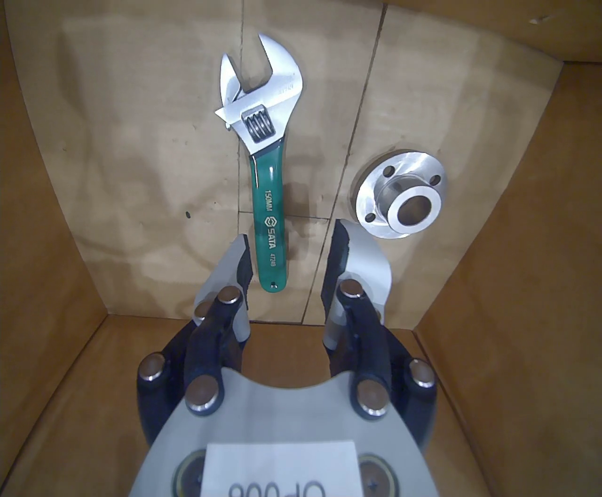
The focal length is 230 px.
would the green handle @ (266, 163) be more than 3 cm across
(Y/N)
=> N
